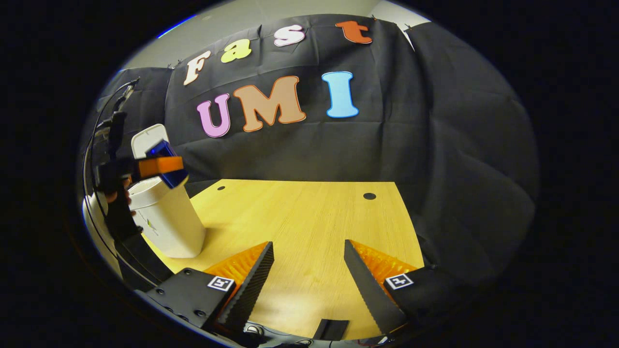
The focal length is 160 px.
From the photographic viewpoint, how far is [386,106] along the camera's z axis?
0.668 meters

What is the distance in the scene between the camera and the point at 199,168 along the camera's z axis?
1.020 meters

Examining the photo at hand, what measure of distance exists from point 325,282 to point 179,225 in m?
0.460

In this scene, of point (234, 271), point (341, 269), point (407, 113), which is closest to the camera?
point (234, 271)

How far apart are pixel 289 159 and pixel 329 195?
1.144ft

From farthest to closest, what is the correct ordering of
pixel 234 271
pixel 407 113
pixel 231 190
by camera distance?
pixel 231 190
pixel 407 113
pixel 234 271

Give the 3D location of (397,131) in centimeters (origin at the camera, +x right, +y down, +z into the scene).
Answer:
(49.5, -36.4, 72.4)

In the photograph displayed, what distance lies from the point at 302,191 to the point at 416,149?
0.717 m

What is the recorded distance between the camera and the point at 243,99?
2.455ft

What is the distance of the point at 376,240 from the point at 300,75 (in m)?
0.943

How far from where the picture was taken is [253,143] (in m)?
0.886

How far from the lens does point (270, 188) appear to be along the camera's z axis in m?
0.869

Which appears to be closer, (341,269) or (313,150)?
(341,269)

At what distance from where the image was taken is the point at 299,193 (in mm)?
789

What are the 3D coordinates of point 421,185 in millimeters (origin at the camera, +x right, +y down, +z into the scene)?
(748, -30, 845)

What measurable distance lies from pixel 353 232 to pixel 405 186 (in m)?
0.616

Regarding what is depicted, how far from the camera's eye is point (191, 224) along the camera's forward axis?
1.407 feet

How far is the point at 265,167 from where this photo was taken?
37.66 inches

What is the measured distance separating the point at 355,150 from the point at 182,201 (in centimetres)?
84.4

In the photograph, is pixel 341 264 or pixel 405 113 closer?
pixel 341 264

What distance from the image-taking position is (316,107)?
0.739 m

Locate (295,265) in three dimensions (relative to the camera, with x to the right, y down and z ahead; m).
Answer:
(-0.033, 0.237, 0.394)
